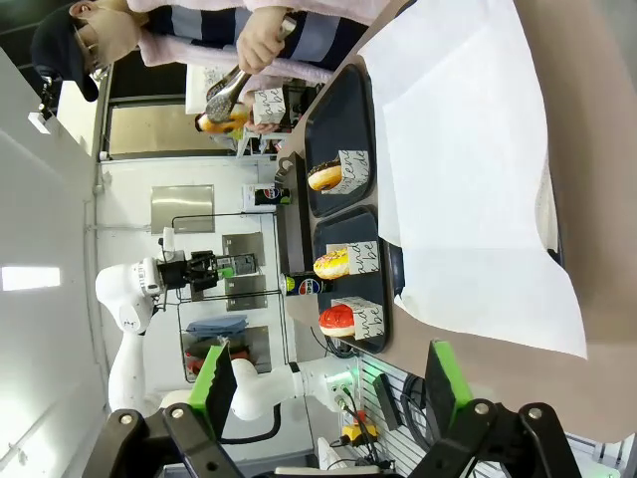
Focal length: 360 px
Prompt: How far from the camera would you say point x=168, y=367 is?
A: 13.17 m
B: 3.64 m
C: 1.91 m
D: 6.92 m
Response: B

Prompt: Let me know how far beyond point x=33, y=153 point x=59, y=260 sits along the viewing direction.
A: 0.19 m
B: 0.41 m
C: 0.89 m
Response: B

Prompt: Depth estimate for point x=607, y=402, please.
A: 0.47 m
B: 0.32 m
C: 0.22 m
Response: C

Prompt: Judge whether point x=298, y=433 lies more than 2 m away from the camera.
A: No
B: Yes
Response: B

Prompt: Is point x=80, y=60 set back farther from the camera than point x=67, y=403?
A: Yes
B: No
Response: B

